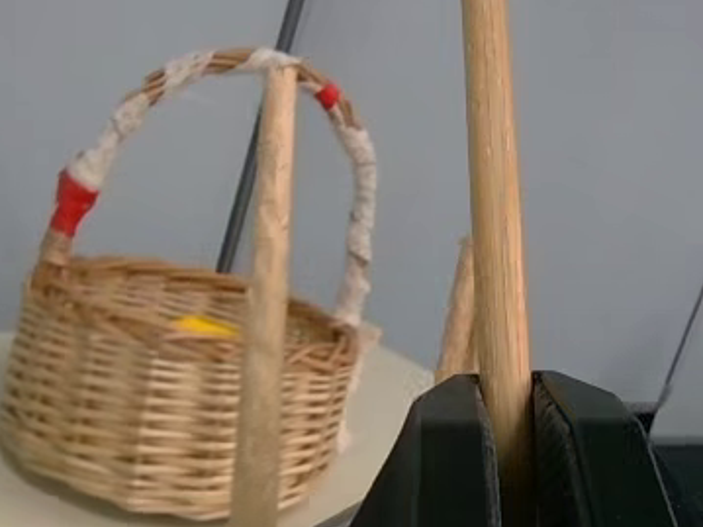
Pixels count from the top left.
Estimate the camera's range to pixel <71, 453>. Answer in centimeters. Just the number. 39.5
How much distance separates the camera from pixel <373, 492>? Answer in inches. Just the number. 2.8
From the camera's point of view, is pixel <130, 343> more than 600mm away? No.
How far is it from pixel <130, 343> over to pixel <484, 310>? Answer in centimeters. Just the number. 32.3
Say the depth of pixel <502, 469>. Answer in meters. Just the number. 0.087
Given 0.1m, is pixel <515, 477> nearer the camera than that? Yes.
